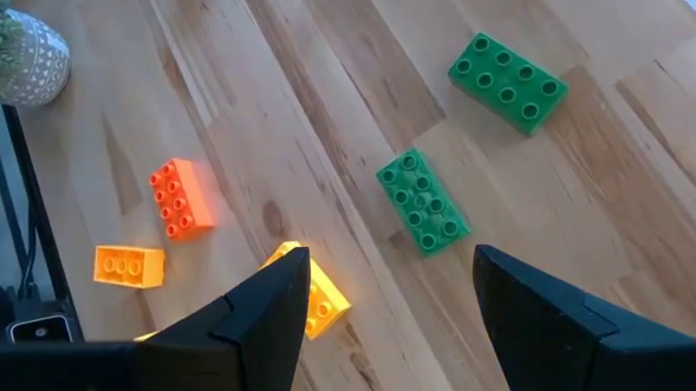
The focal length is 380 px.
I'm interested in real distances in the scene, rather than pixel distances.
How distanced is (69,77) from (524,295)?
0.507 m

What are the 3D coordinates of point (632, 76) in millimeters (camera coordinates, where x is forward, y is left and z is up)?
(215, -165, 69)

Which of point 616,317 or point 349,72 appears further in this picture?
point 349,72

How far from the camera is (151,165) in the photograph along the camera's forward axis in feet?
1.193

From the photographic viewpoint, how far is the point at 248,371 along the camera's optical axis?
0.211 feet

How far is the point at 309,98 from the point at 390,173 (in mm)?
99

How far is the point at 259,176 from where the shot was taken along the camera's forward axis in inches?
12.37

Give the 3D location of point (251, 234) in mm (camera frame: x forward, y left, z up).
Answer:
(313, 78, -31)

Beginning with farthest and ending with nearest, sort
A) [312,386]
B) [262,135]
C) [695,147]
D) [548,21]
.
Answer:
[262,135]
[312,386]
[548,21]
[695,147]

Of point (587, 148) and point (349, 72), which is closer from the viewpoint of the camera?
point (587, 148)

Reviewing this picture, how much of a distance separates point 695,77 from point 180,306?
39.8 centimetres

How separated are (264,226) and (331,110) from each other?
0.106 m

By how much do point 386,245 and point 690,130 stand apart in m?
0.187

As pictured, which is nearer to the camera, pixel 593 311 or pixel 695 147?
pixel 593 311

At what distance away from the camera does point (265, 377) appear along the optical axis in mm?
72

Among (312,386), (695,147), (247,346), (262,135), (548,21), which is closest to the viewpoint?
(247,346)

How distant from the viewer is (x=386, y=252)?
0.267 m

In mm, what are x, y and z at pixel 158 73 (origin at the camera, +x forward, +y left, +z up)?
(369, 180, 116)

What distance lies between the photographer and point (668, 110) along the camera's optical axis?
207 mm

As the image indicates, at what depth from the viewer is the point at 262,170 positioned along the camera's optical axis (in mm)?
313

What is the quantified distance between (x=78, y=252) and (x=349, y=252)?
0.301 metres

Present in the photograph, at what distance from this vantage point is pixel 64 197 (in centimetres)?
41.3

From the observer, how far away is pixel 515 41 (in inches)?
9.54
